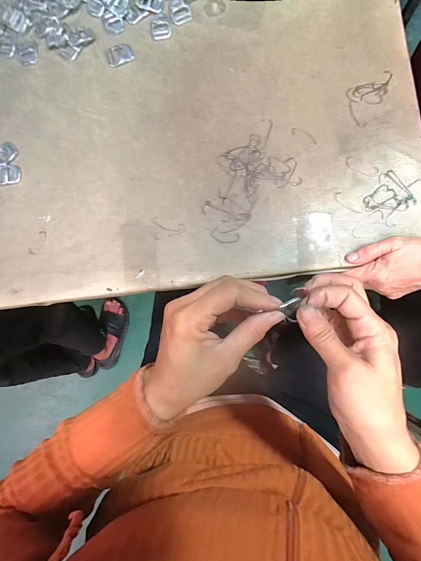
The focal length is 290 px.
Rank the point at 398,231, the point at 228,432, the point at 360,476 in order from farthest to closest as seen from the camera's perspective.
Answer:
1. the point at 398,231
2. the point at 228,432
3. the point at 360,476

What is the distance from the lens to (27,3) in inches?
16.99

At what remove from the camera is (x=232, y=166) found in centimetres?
39.0

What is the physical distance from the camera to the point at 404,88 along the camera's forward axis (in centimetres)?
38.8

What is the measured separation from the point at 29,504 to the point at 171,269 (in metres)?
0.262

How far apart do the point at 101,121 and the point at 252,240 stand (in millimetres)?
273

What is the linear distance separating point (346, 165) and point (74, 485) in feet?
1.499

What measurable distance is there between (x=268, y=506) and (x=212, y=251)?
269 mm

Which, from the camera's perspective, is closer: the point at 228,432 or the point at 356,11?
the point at 228,432

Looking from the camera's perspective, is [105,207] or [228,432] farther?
[105,207]

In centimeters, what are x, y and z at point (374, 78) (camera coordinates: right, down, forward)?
(22.2, -27.4, 39.0)

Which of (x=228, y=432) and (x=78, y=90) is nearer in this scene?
(x=228, y=432)

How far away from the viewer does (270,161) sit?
1.274 feet

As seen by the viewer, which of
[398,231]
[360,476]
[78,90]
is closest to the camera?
[360,476]

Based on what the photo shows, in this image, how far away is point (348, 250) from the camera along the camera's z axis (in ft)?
1.224

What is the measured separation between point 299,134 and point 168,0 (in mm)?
281

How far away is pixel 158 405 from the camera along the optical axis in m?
0.213

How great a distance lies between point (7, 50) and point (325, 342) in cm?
59.0

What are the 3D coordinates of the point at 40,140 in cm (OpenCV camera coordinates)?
(-23.5, -19.4, 40.0)

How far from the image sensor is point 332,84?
39.3 cm

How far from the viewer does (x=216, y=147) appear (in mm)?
390

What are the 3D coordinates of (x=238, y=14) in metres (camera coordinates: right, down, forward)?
(0.040, -0.380, 0.413)

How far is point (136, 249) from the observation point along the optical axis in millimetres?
382
